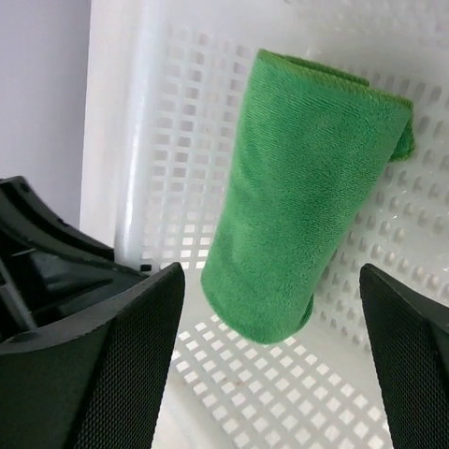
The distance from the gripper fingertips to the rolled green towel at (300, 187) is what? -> 6.7 cm
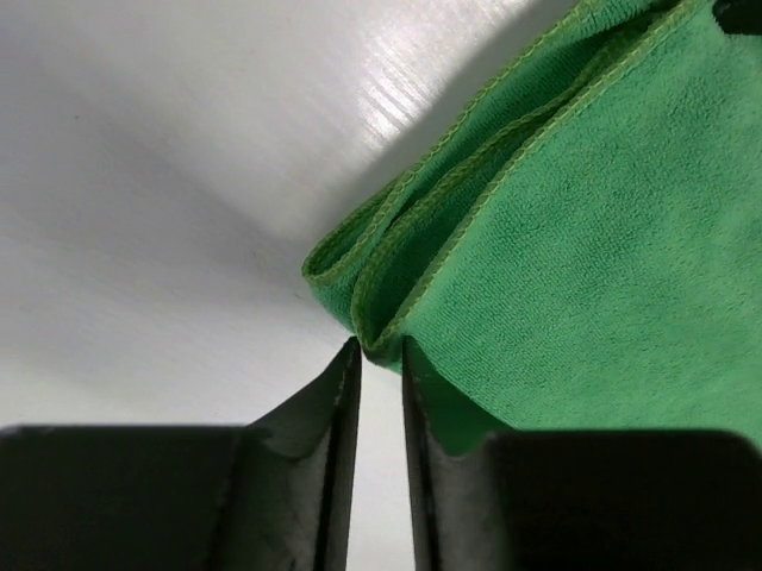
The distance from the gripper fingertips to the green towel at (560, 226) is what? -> 7.0 cm
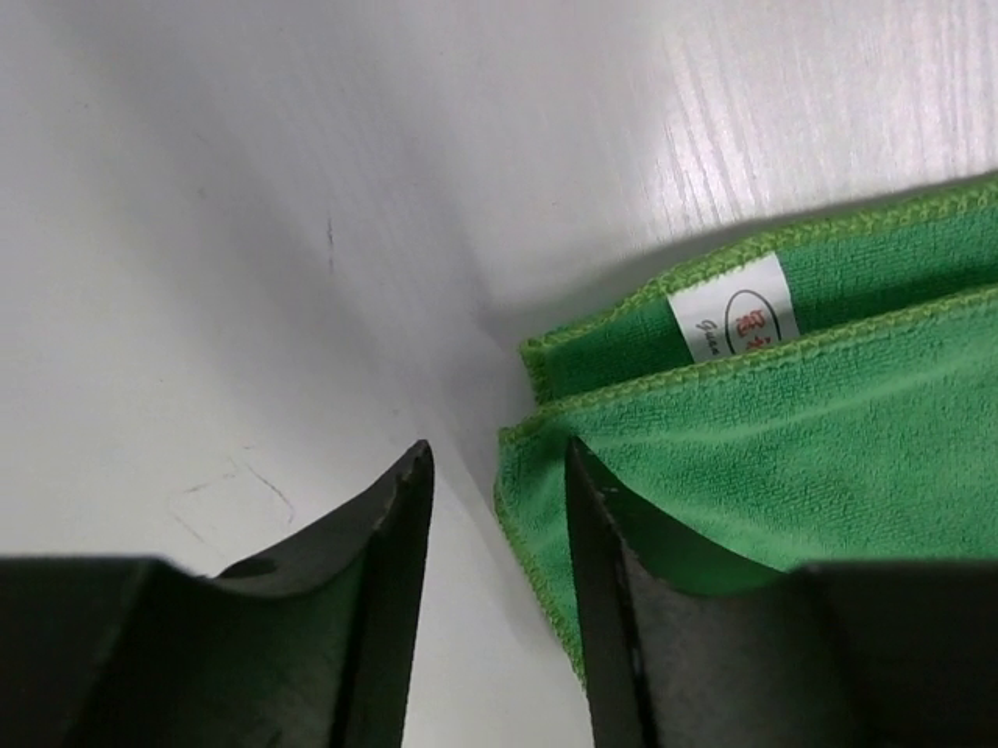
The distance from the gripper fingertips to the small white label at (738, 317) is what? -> 6.6 cm
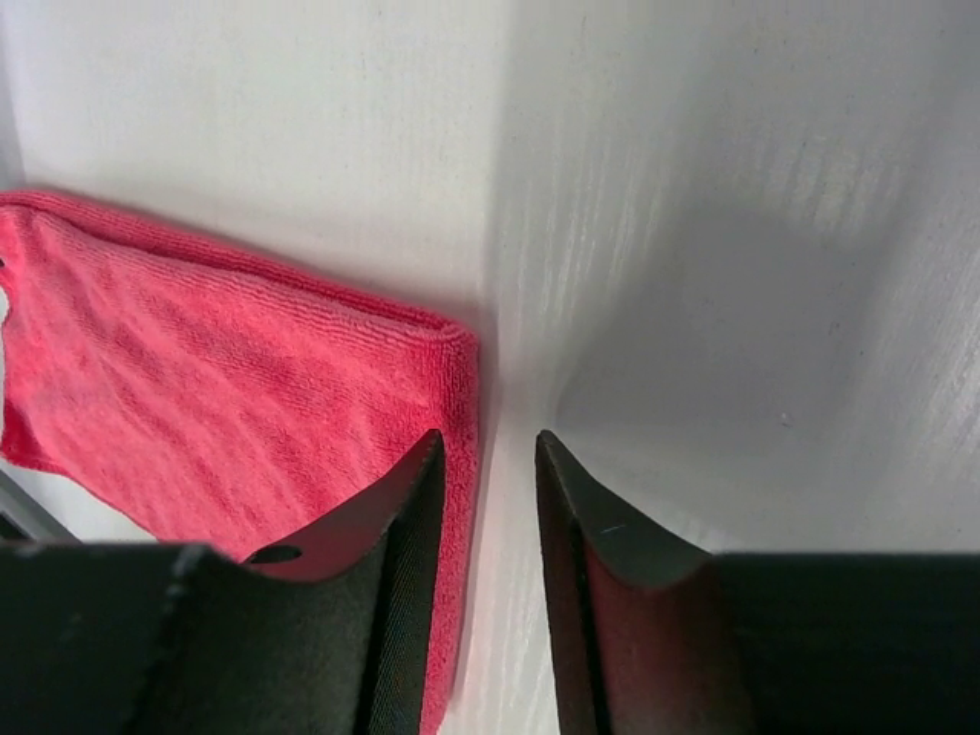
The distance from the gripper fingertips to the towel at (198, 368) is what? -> 13.1 cm
